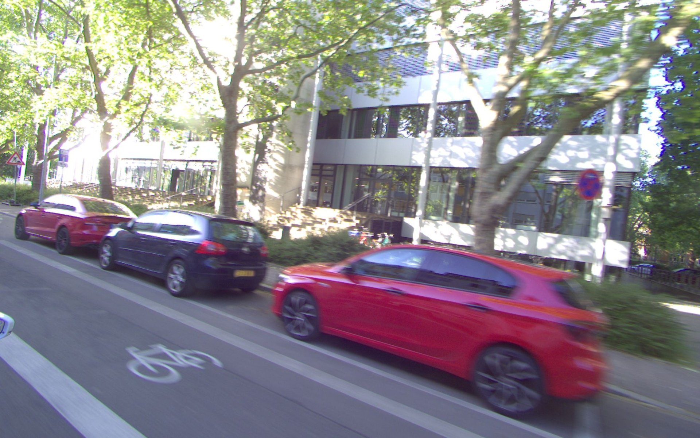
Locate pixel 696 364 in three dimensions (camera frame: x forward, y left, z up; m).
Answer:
(5.81, -5.57, -2.10)

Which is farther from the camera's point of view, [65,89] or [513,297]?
[65,89]

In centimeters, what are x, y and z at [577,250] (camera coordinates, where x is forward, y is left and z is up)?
(1737, -1092, -103)

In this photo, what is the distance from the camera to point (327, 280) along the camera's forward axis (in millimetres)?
4685

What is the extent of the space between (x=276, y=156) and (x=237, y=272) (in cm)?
1633

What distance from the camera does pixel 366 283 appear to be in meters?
4.40

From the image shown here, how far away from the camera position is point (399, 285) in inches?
165

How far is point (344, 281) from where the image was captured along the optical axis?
456 cm

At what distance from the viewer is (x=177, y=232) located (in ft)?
23.0

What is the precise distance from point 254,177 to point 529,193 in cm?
1961

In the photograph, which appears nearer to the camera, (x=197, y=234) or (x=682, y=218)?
(x=197, y=234)

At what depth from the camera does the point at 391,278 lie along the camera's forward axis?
431 centimetres

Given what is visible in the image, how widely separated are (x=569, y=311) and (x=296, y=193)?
64.3 ft

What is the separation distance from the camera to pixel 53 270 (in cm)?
688

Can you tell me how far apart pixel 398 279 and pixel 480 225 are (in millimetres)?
4535

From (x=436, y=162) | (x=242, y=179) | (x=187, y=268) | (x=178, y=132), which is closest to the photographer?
(x=187, y=268)

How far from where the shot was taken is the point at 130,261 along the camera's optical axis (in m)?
7.01

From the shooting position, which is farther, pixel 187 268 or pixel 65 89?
pixel 65 89

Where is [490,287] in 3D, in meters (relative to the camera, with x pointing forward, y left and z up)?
(3.82, -1.48, -0.59)

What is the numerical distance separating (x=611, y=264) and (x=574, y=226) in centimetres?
230

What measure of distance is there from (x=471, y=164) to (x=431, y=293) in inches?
705

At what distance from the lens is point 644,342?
6.06 meters

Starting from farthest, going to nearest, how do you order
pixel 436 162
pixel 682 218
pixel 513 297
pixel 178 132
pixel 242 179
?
pixel 682 218, pixel 242 179, pixel 436 162, pixel 178 132, pixel 513 297
